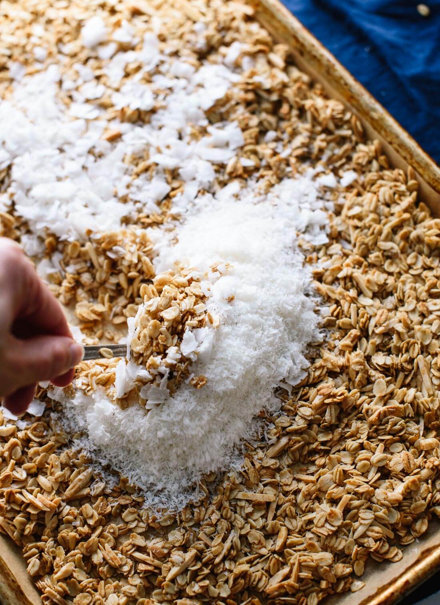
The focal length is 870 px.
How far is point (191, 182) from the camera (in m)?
0.665
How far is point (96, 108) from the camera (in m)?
0.699
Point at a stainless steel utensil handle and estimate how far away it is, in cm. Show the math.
Position in the image: (97, 348)
Opposite edges: (84, 352), (126, 349)
Size in pixels = sqrt((126 - 84)**2 + (352 - 349)**2) = 42 px
Real size ~ 2.9 cm
Distance = focal length * real size / size in pixels = 870 * 2.9 / 42 = 60.1 cm
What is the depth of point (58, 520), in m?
0.572
